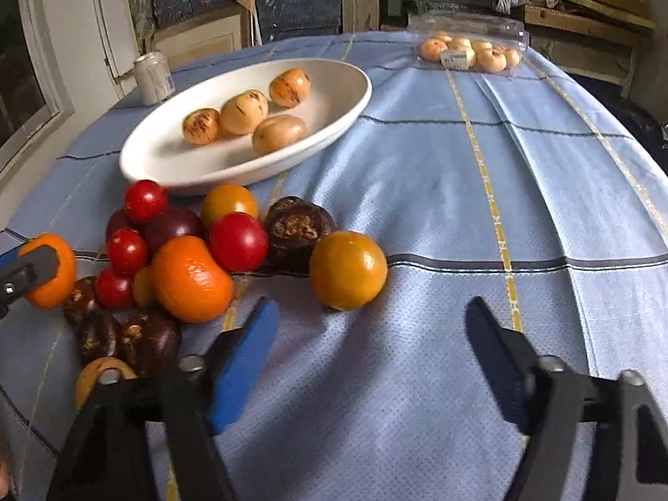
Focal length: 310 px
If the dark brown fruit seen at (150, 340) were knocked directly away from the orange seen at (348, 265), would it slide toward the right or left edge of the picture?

left

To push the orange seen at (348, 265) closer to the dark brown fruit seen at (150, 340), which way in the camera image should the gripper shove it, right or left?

left

